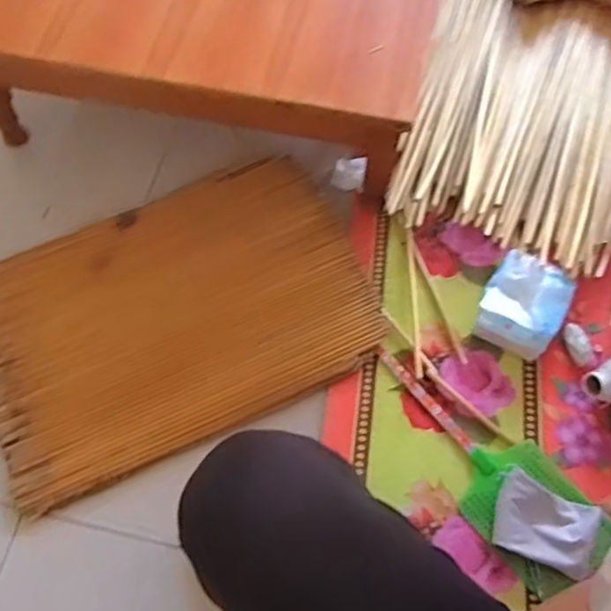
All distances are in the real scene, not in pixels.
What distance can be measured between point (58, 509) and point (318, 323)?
1.428ft

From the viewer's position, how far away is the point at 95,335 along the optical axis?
939mm

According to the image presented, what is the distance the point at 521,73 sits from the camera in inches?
47.03

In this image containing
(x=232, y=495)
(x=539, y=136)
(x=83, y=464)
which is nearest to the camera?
(x=232, y=495)

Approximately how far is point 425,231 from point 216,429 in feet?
1.469

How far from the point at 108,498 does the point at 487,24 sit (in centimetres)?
107.8

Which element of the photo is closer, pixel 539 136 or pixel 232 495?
pixel 232 495

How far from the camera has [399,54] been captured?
916 mm

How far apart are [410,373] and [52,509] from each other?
1.704ft

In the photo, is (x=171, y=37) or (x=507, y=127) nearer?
(x=171, y=37)

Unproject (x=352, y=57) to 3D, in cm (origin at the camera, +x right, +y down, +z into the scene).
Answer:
(6.7, -35.2, 92.1)

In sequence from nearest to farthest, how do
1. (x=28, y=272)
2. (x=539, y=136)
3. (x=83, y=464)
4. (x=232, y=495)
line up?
(x=232, y=495), (x=83, y=464), (x=28, y=272), (x=539, y=136)

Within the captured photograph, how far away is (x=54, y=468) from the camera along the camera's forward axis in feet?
2.880

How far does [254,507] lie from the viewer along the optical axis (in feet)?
1.339

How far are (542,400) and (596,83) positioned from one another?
634 mm

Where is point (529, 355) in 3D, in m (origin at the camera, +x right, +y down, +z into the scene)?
(0.326, 0.072, 0.963)

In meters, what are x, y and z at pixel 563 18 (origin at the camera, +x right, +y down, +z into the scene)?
(0.509, -0.566, 1.292)

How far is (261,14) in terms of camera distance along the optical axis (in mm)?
955

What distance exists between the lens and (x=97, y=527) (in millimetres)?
846

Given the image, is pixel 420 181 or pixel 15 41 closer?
pixel 15 41

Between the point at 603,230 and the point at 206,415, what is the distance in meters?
0.678

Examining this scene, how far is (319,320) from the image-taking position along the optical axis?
3.173ft

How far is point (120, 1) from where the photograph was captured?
0.953 meters
